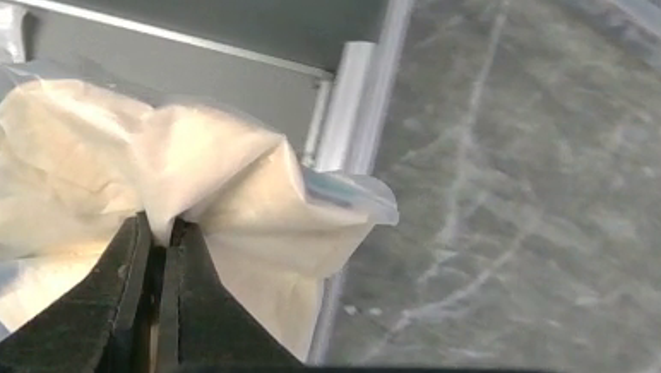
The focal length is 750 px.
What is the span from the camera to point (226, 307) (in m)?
0.096

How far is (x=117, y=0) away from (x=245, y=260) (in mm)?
202

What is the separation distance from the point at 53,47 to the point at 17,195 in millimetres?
199

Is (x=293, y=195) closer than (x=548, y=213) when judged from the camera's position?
Yes

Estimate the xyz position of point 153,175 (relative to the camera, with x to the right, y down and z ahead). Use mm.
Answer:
(-33, -2, 134)

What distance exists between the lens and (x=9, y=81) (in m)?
0.138

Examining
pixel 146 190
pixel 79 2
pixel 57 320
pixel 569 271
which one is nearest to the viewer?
pixel 57 320

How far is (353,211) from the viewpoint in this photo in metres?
0.151

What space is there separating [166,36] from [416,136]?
0.121 meters

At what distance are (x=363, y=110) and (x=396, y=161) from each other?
12.0 centimetres

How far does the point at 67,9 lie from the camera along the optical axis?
1.051ft

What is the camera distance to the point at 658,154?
0.360 m

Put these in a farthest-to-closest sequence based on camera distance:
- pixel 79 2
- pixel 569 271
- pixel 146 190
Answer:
pixel 569 271 > pixel 79 2 > pixel 146 190

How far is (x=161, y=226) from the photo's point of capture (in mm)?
132

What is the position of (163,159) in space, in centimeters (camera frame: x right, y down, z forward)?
(-3.1, -0.5, 13.4)

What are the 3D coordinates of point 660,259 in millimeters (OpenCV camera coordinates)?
(140, 31, 355)

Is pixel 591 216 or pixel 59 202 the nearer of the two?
pixel 59 202

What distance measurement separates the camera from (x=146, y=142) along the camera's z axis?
134 millimetres

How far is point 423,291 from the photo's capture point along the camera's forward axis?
13.32 inches

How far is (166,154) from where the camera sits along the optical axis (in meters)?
0.135

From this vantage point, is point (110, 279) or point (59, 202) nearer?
point (110, 279)

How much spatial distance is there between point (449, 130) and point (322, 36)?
0.280 feet
